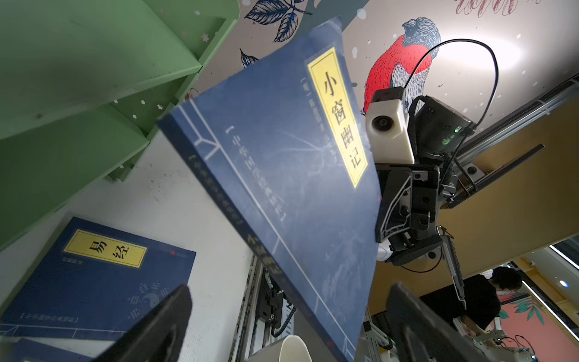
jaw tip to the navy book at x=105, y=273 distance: 13 inches
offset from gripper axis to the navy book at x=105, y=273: 10 inches to the left / 6 inches down
